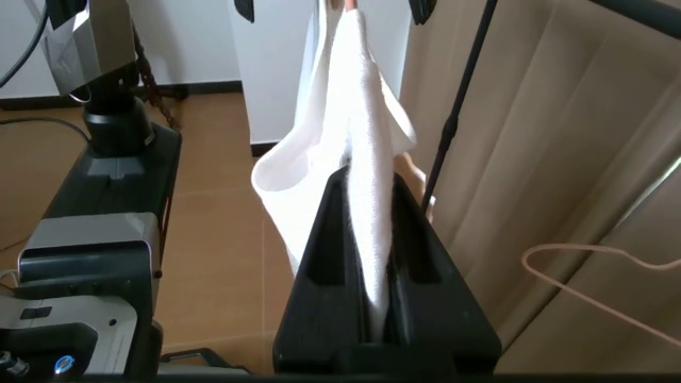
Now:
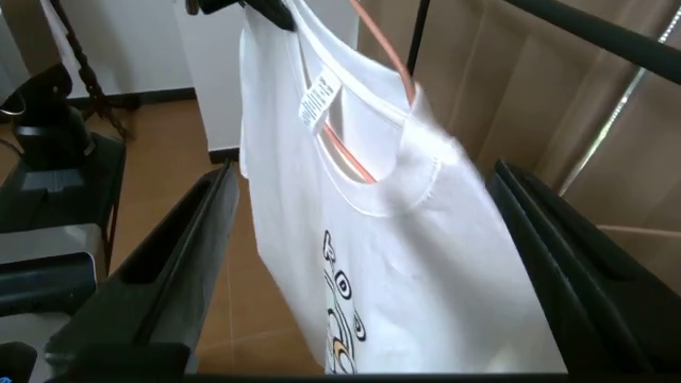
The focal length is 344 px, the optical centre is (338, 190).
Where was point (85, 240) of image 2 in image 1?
[143, 229]
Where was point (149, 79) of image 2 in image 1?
[199, 71]
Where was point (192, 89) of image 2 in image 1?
[238, 82]
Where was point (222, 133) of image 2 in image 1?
[266, 127]
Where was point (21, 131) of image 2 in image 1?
[91, 119]
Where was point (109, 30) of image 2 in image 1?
[165, 22]
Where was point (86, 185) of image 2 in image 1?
[145, 174]
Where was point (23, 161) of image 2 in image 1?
[91, 147]
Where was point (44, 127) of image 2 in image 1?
[111, 116]
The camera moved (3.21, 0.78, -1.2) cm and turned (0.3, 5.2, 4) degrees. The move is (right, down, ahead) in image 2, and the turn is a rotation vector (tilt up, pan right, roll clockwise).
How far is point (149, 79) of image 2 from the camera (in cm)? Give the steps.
Same point in image 1: (199, 71)
Lens distortion: small
With the camera's turn undone = (199, 71) rotated by (-0.3, -5.2, -4) degrees = (153, 79)
Disparity in x = 153 - 149 = 4 px, too small to triangulate
Estimated depth ≈ 204.2 cm
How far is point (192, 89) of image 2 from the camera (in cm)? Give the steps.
Same point in image 1: (238, 82)
Lens distortion: small
With the camera's turn undone = (238, 82) rotated by (-0.3, -5.2, -4) degrees = (196, 89)
Disparity in x = 196 - 192 = 4 px, too small to triangulate
Estimated depth ≈ 214.8 cm
